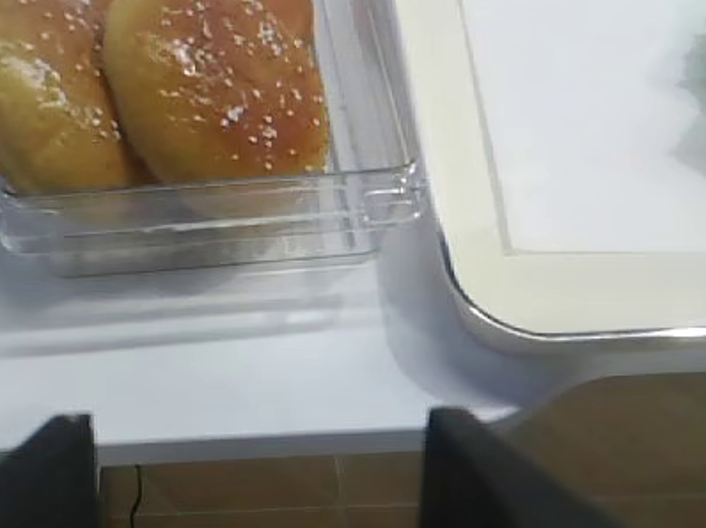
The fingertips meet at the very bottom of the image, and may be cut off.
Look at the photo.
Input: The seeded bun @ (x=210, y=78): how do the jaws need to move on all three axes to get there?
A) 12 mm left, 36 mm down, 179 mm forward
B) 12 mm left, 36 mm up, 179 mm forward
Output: B
